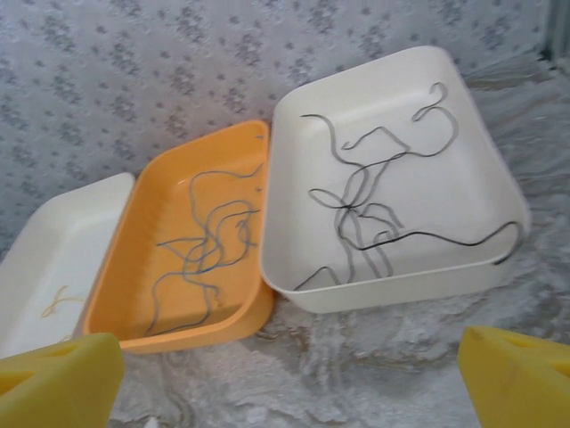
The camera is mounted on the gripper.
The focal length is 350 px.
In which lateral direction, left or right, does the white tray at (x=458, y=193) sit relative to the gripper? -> right
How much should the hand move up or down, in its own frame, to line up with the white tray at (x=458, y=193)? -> 0.082 m down
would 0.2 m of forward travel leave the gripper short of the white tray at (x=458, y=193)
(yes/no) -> yes
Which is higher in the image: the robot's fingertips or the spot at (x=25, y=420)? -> the robot's fingertips
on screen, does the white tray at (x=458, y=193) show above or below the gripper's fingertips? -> above
